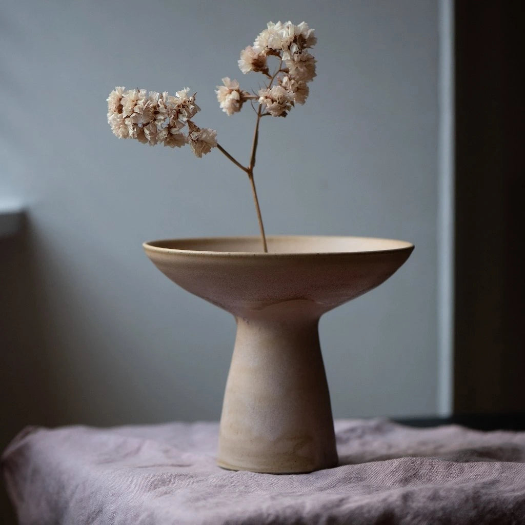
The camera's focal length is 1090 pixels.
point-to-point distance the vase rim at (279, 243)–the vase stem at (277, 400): 10 centimeters
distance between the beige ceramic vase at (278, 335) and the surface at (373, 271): 5 centimeters
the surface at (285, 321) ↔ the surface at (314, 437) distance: 5 centimeters
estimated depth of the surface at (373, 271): 47 centimeters
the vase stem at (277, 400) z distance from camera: 49 centimeters
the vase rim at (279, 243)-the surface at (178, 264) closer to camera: the surface at (178, 264)
